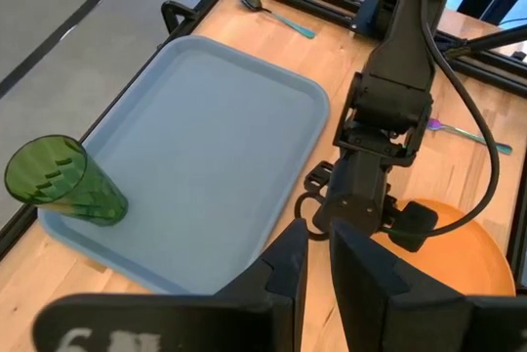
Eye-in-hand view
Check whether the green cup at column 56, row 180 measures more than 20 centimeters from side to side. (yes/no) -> No.
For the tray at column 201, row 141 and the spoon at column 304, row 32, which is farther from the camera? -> The spoon.
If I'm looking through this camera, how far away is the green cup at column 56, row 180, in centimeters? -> Around 41.7 centimeters.
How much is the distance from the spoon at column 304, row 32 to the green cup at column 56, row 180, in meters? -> Around 0.543 meters.
